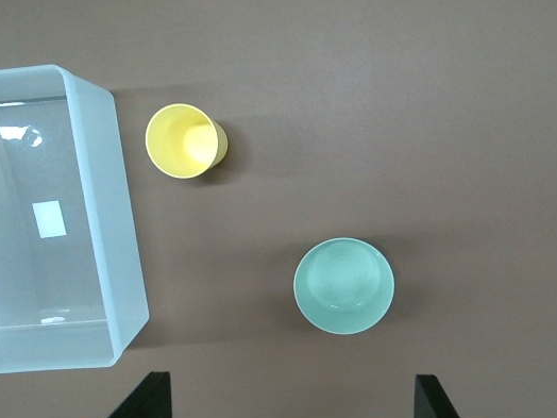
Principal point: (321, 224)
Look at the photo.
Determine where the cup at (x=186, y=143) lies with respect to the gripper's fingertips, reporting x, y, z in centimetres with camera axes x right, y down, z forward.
-15.3, -16.2, 33.6
